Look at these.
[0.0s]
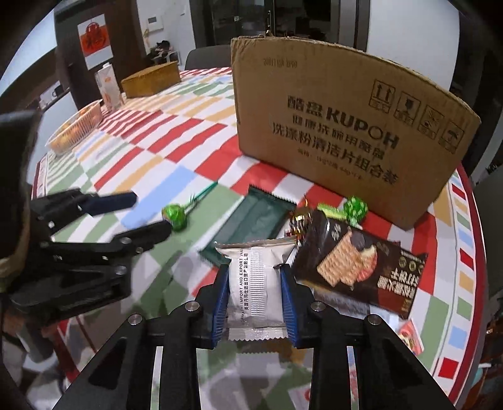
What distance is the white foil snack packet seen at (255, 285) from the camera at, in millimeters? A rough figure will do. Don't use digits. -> Ninety-nine millimetres.
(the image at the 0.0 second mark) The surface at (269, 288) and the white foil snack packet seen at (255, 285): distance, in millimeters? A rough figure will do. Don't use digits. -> Eight millimetres.
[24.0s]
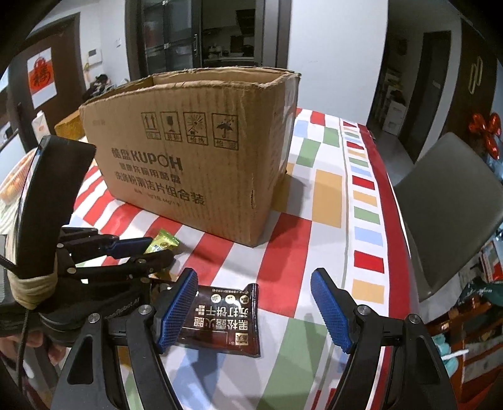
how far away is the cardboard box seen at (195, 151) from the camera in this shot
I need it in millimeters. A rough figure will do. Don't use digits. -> One hundred twenty-seven millimetres.
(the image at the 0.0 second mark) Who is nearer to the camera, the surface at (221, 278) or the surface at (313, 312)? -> The surface at (313, 312).
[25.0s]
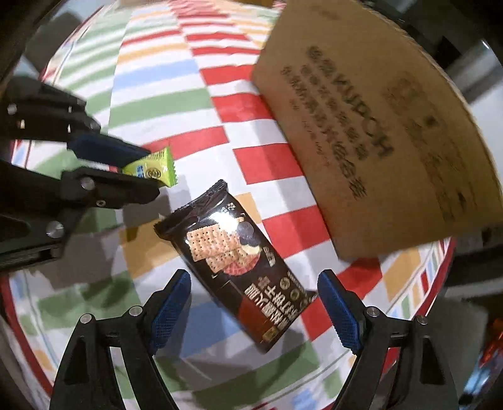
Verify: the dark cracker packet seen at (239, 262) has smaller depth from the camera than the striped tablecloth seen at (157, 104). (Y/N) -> Y.
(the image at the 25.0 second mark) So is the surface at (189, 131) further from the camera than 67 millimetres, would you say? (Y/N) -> Y.
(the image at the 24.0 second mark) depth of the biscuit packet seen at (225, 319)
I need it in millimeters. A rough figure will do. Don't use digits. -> One hundred thirty-seven millimetres.
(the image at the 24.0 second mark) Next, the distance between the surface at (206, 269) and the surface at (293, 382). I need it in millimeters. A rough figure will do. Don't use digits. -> One hundred thirty-three millimetres.
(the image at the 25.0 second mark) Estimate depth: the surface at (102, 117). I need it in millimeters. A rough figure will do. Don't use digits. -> One hundred thirty-six millimetres.
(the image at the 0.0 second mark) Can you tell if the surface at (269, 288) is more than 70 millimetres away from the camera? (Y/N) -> Y.
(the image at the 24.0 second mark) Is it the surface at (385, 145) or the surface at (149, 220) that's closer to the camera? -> The surface at (149, 220).
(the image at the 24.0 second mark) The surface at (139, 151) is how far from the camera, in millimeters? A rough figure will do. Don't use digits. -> One hundred forty-four millimetres.
